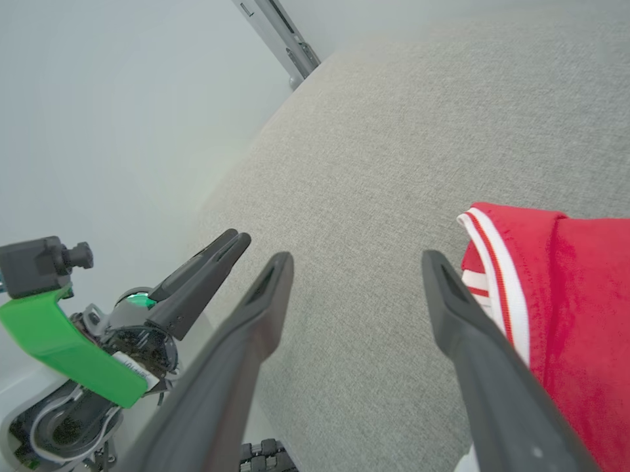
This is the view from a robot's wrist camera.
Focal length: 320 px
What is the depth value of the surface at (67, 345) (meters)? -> 0.182 metres
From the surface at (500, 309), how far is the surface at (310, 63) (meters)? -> 1.173 metres
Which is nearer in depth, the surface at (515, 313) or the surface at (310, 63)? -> the surface at (515, 313)
